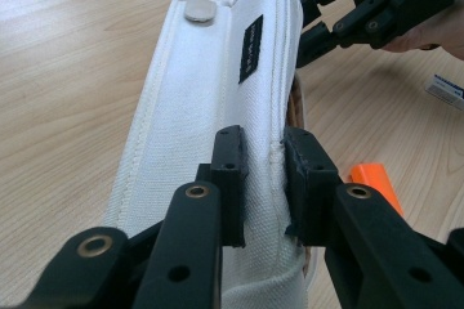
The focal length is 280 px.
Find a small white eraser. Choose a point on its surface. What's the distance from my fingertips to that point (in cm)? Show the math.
Where the fingertips would meet: at (270, 159), depth ~ 11.2 cm
Small white eraser: at (447, 90), depth ~ 27.2 cm
Ahead = object depth - fingertip depth = 27.2 - 11.2 = 16.0 cm
Right of the fingertips ~ 18.9 cm
Down from the fingertips ~ -6.5 cm
Total distance = sqrt(ahead**2 + right**2 + down**2) = sqrt(16.0**2 + 18.9**2 + (-6.5)**2) = 25.6 cm
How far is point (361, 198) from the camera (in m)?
0.073
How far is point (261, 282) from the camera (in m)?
0.092
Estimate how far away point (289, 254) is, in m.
0.092
